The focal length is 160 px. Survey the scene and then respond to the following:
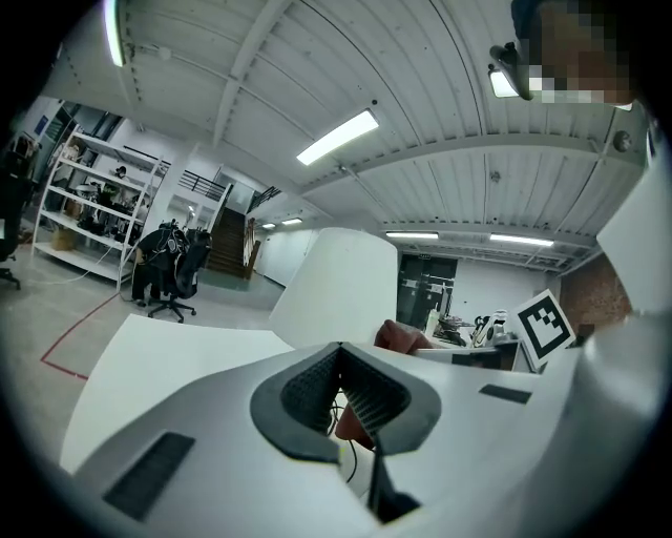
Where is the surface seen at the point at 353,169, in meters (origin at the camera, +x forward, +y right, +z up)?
(2.282, 0.262, 1.535)

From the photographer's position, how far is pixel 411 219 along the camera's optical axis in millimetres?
3325

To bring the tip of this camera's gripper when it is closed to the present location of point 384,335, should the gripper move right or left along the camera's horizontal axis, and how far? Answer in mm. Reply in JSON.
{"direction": "right", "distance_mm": 54}

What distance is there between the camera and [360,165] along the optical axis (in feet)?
7.15

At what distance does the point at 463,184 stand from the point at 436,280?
9.893 feet

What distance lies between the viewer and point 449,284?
3.83 metres

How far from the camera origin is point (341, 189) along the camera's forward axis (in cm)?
303.0

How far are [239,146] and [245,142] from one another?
0.762 ft

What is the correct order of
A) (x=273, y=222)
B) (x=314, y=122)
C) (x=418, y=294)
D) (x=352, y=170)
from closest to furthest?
(x=314, y=122)
(x=352, y=170)
(x=418, y=294)
(x=273, y=222)

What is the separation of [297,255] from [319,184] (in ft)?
8.08

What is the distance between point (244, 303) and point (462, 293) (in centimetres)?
534.4

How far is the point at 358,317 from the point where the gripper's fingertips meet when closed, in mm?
80

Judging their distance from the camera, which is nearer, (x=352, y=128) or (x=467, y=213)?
(x=352, y=128)

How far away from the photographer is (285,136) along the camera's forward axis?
194.0cm

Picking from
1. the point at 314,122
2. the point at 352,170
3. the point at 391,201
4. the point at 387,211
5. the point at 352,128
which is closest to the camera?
the point at 352,128

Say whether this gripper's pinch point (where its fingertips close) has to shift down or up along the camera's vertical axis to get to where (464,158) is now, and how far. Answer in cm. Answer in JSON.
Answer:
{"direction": "up", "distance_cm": 139.1}

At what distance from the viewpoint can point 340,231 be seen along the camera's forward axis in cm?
22.1

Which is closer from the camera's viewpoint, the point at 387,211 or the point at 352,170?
the point at 352,170

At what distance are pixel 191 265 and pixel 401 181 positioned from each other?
3.22 metres

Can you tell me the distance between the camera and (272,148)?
7.425ft

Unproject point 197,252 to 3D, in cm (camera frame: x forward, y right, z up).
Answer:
(152.8, -166.3, 15.8)

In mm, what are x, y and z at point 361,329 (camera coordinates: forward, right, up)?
(186, 31, -79)

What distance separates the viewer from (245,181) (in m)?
5.84

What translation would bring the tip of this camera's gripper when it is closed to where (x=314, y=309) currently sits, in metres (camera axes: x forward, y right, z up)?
(0.077, -0.035, 0.000)

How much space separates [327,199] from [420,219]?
2.18 metres

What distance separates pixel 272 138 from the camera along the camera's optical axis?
6.598ft

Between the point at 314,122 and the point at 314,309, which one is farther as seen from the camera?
the point at 314,122
